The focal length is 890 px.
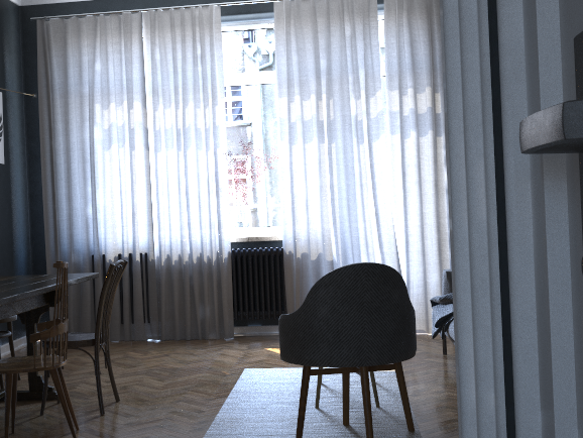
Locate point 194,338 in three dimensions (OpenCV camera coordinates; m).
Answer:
(-0.82, 1.00, 7.46)

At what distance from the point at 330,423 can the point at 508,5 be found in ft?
12.5

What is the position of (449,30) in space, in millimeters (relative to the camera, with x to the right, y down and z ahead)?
(142, -171, 827)

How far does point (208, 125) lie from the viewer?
7373 millimetres

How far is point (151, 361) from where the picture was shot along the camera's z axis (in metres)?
6.40

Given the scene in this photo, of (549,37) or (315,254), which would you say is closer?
(549,37)

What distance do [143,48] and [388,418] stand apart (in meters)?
4.21

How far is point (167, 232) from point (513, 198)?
6.79 m

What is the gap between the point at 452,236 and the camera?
33.0 inches

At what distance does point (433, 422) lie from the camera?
4.38m

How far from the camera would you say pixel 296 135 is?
24.1 feet

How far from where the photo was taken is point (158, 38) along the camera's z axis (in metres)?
7.40

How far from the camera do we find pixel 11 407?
4352 mm

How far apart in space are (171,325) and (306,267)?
4.03ft

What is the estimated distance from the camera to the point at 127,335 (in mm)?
7473

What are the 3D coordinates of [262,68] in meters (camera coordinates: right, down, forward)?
(-0.25, -1.31, 7.78)

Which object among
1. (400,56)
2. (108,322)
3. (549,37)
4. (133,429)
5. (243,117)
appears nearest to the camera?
(549,37)

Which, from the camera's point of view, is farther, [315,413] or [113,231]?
[113,231]

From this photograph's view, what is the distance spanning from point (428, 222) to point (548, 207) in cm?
662

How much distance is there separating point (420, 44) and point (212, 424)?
4.00 m

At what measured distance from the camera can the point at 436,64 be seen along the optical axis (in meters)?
7.27

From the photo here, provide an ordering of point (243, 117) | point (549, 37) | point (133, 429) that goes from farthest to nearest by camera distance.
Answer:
point (243, 117) > point (133, 429) > point (549, 37)

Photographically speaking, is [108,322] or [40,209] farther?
[40,209]
